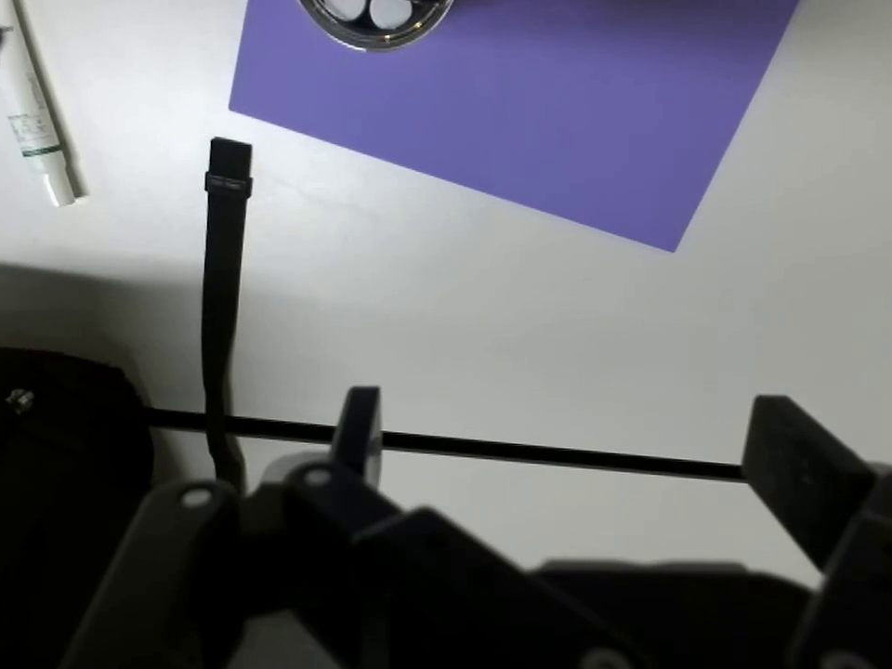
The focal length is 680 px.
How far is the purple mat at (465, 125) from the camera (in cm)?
45.7
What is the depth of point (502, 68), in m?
0.442
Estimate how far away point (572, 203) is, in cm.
48.4
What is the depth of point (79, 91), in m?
0.438
